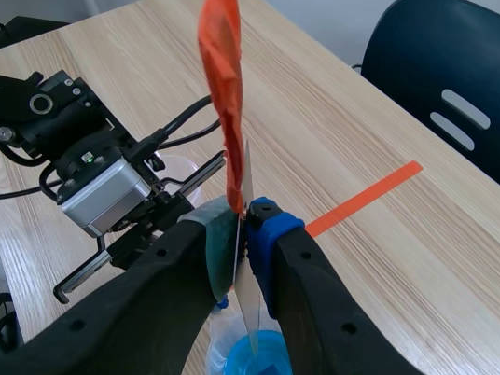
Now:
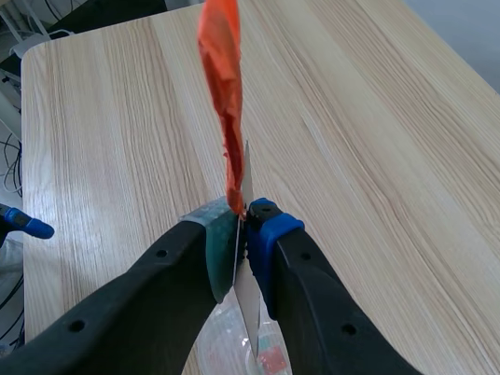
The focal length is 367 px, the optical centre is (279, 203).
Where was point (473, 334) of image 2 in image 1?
[310, 188]
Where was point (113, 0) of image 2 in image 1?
[21, 29]
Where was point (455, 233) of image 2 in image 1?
[297, 134]
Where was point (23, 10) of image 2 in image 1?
out of view
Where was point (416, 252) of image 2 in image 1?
[272, 150]
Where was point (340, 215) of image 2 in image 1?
[219, 138]
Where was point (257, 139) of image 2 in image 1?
[156, 102]
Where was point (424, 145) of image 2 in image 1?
[275, 85]
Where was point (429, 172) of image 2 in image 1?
[279, 101]
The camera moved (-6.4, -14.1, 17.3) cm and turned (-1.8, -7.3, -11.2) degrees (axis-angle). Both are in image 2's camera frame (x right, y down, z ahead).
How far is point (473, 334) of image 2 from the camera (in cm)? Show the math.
Same point in image 1: (310, 188)
Lens distortion: small
Without the rotation = (310, 188) rotated by (1.8, 7.3, 11.2) degrees = (361, 187)
Shift in y = 187 - 334 = -147 px
Pixels from centre = 187 - 203 = -16 px
Depth = (focal length * move down - pixels from centre * move ahead) / shift = (367 * (-14.1) - (-16) * 17.3) / (-147) = (-5174.7 - (-276.8)) / (-147) = -4897.9 / (-147) = 33.3 cm
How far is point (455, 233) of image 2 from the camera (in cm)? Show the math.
Same point in image 1: (297, 134)
Lens distortion: small
Without the rotation = (297, 134) rotated by (1.8, 7.3, 11.2) degrees = (359, 130)
Shift in y = 130 - 233 = -103 px
Pixels from centre = 130 - 203 = -73 px
Depth = (focal length * move down - pixels from centre * move ahead) / shift = (367 * (-14.1) - (-73) * 17.3) / (-103) = (-5174.7 - (-1262.9)) / (-103) = -3911.8 / (-103) = 38.0 cm
